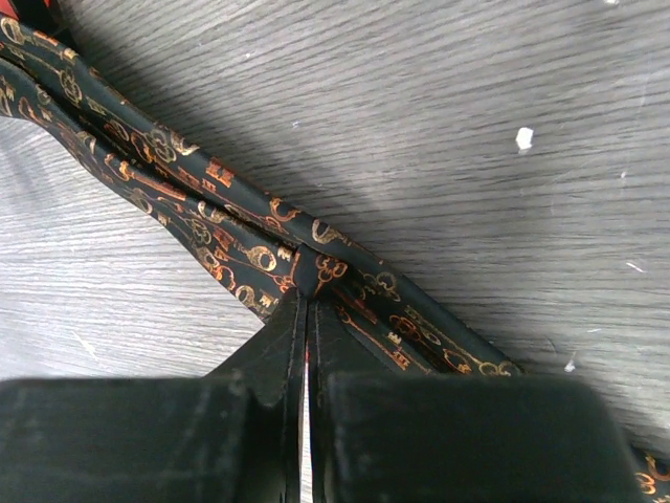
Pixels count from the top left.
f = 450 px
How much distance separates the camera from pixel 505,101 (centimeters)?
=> 10.2 cm.
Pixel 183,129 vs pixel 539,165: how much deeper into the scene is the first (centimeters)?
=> 5.0 cm.
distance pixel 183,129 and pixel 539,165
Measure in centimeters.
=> 11.3 cm.
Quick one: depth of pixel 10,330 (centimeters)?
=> 34.1 cm.
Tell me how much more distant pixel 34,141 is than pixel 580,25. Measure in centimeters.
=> 11.5 cm.
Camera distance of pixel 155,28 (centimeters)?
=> 14.1 cm.
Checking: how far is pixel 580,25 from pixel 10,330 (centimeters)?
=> 40.7 cm.
